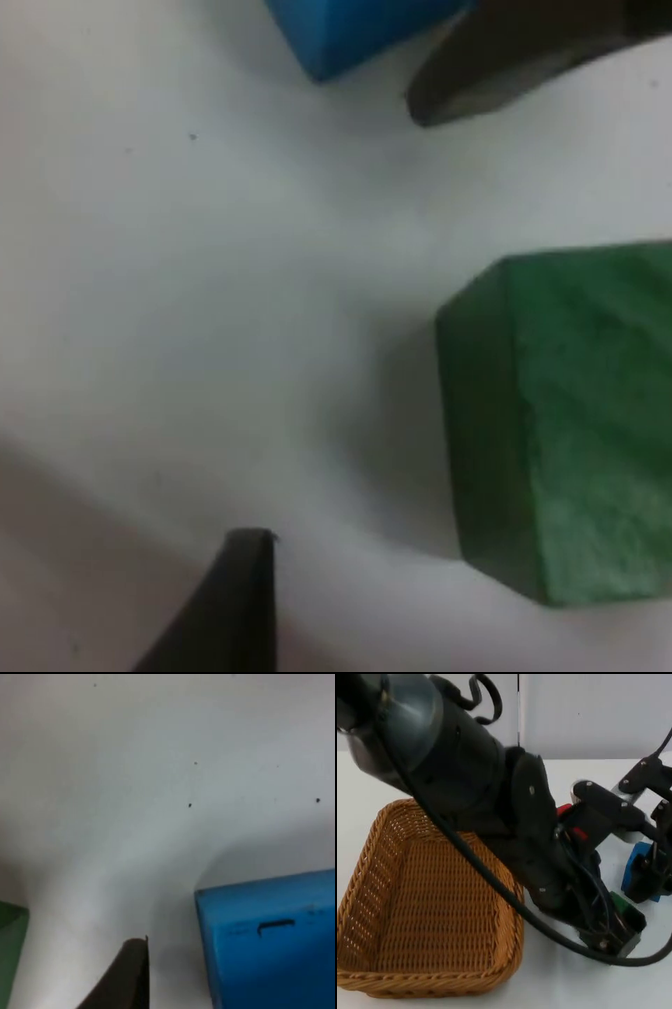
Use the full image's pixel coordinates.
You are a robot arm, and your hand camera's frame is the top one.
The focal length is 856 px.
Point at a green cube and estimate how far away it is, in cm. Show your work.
Position in the image: (602, 420)
Edge pixels: (585, 248), (615, 600)
Apparent size = sqrt((615 - 585)^2 + (600 - 248)^2) = 353 px
Actual size: about 4.8 cm
Depth = focal length * actual size / apparent size = 856 * 4.8 / 353 = 11.6 cm
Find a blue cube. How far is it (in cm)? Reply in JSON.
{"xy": [358, 27], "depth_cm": 16.0}
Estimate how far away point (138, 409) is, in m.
0.167
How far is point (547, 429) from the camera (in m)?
0.119
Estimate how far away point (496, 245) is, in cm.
17.4
